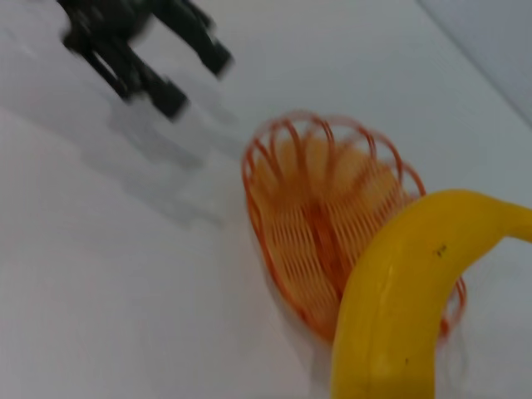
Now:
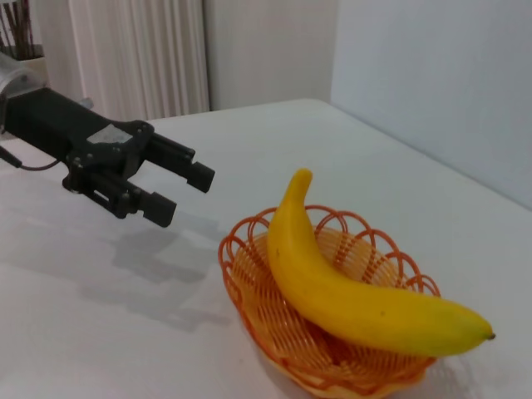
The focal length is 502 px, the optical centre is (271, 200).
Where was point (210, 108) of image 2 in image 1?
out of view
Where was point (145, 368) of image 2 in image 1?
[155, 269]
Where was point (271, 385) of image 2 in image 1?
[275, 309]
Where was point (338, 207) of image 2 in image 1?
[363, 109]
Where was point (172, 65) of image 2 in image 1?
out of view
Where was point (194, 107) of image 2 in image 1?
out of view
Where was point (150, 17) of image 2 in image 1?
out of view
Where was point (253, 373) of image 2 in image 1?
[259, 293]
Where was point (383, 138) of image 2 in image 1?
[424, 23]
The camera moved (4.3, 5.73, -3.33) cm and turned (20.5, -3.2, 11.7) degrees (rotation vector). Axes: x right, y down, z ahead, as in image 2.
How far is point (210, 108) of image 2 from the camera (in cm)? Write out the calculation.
Match in image 1: out of view, so can't triangulate
Depth by eye ≈ 195.6 cm
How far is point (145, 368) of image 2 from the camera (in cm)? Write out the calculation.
Match in image 1: (155, 269)
Lens distortion: small
Without the rotation = (155, 269) rotated by (-20.5, 3.2, -11.7) degrees = (209, 491)
Shift in y = 491 − 368 = 123 px
Pixels from centre = 491 − 200 = 291 px
Depth = (focal length × move down − pixels from centre × move ahead) / shift = (502 × 5.73 − 291 × (-3.33)) / 123 = (2876.46 − (-969.03)) / 123 = 3845.49 / 123 = 31.3 cm
